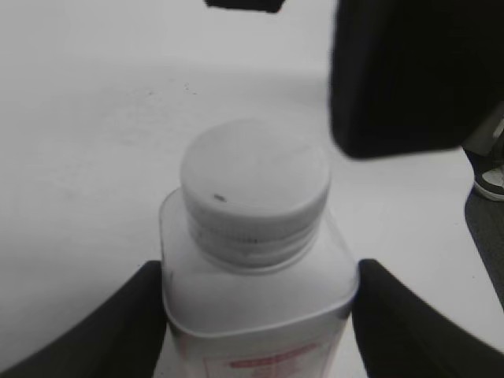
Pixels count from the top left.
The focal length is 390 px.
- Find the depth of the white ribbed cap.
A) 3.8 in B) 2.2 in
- A)
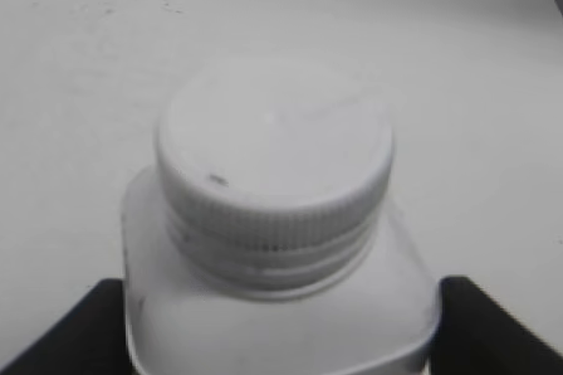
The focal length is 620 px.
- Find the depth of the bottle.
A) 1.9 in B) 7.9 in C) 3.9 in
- C)
